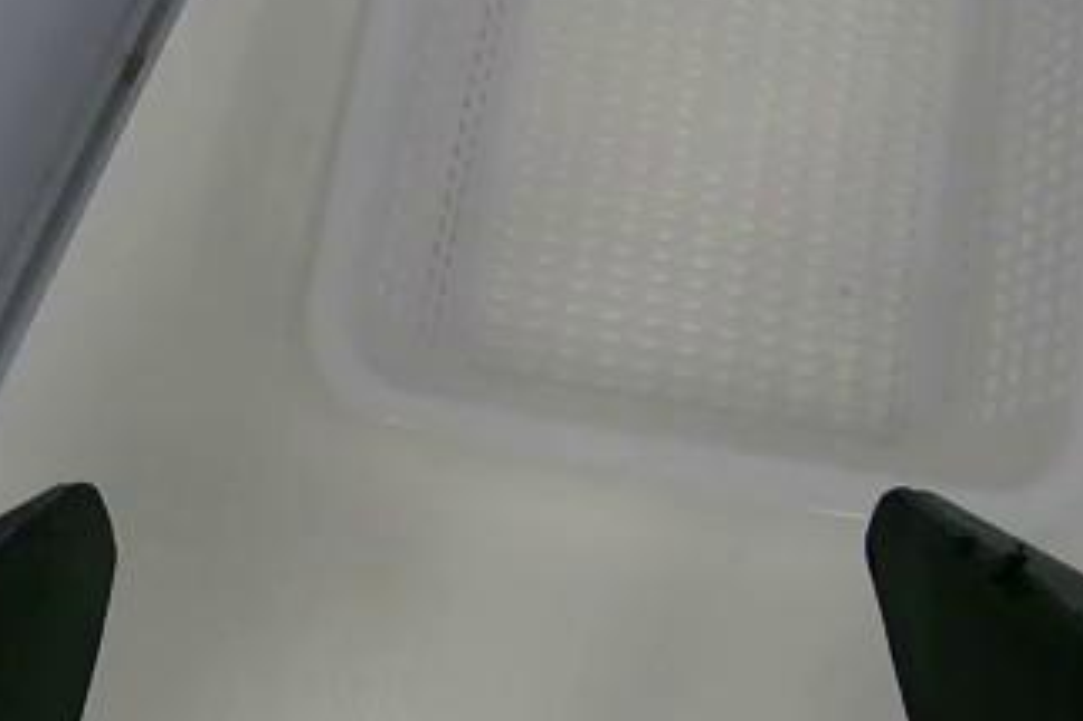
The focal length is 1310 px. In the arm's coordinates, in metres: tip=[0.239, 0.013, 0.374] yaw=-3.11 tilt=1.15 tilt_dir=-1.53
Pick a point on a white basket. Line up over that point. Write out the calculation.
White basket: at (732, 172)
Spot straight below the gripper: (527, 678)
Gap right in the picture ≈ 0.086 m
Gap up in the picture ≈ 0.208 m
Picture right, in the arm's axes = (cos(yaw), sin(yaw)) = (cos(-3.11), sin(-3.11)) = (-1.000, -0.032)
Picture up, in the arm's axes = (-sin(yaw), cos(yaw)) = (0.032, -1.000)
Move = gap right * picture right + gap up * picture up = 0.086 * (-1.000, -0.032) + 0.208 * (0.032, -1.000) = (-0.079, -0.211) m
Goal = tip + move = (0.239, 0.013) + (-0.079, -0.211) = (0.160, -0.198) m
Distance to move = sqrt((-0.079)^2 + (-0.211)^2) = 0.225 m
Lined up before the move (within 0.02 m)? 0.225 >= 0.02, so no
